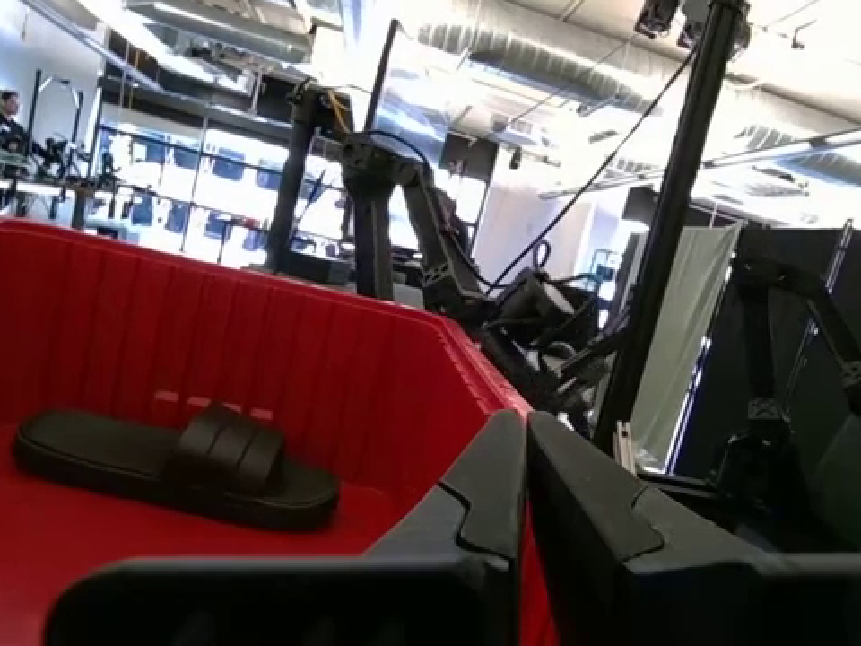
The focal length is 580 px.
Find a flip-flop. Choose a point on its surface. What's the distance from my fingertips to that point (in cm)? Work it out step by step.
Where the fingertips would meet: pixel (519, 430), depth ~ 11.0 cm
Flip-flop: pixel (216, 472), depth ~ 49.9 cm
Ahead = object depth - fingertip depth = 49.9 - 11.0 = 38.9 cm
Right of the fingertips ~ -22.6 cm
Down from the fingertips ~ 10.5 cm
Distance = sqrt(ahead**2 + right**2 + down**2) = sqrt(38.9**2 + (-22.6)**2 + 10.5**2) = 46.2 cm
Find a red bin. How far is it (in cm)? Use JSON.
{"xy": [49, 316], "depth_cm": 55.3}
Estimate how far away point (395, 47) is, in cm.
109.9
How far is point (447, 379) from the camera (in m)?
0.455
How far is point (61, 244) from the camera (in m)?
0.547
